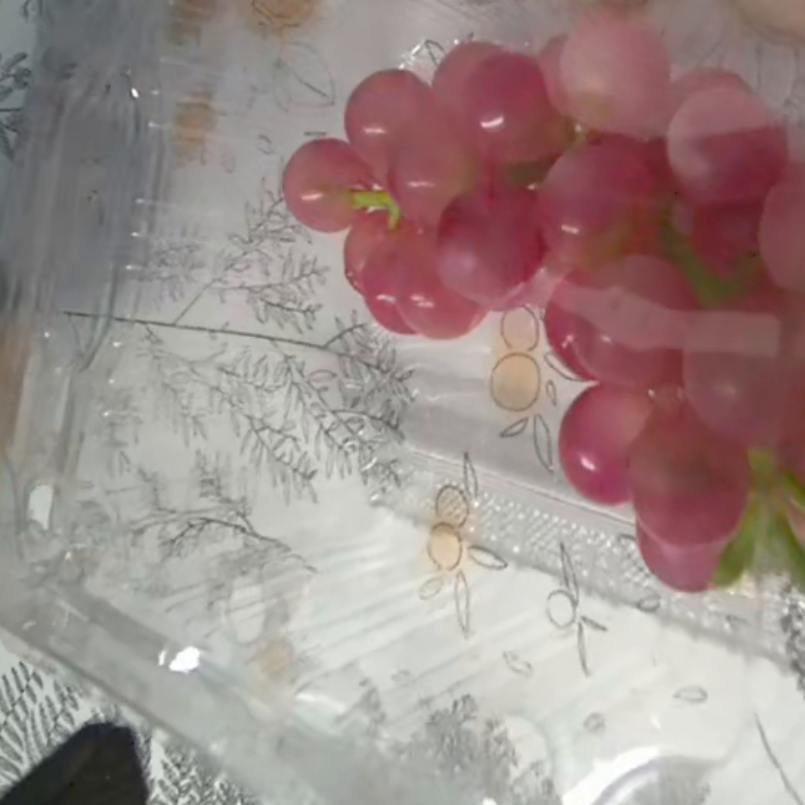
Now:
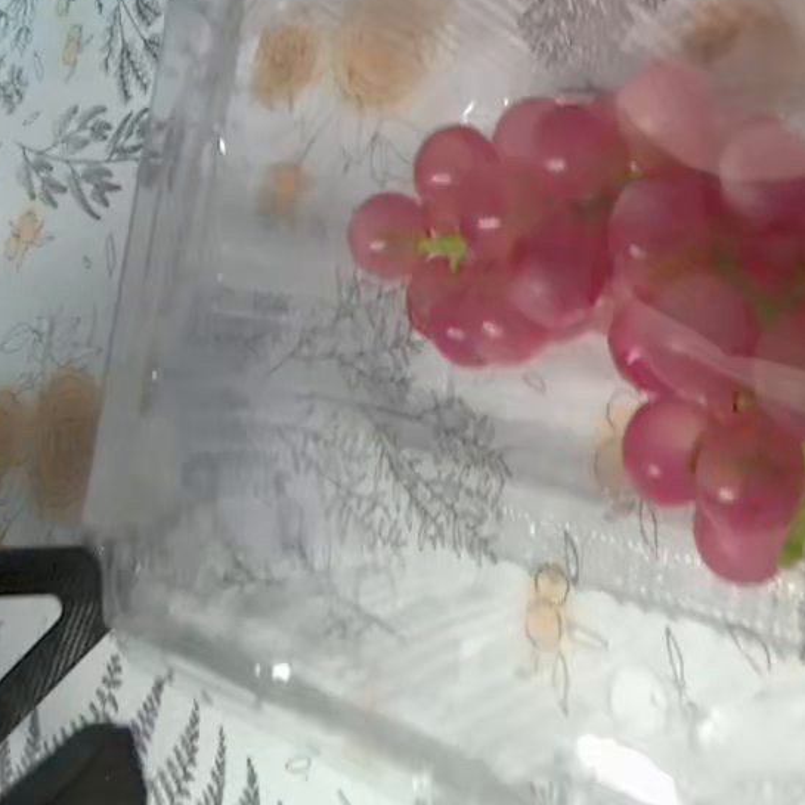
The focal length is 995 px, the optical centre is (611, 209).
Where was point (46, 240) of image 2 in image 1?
out of view
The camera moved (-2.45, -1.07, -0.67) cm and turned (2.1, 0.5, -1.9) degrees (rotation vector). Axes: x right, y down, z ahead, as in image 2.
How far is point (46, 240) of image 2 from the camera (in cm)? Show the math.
Match in image 1: out of view, so can't triangulate
Estimated depth ≈ 34.7 cm
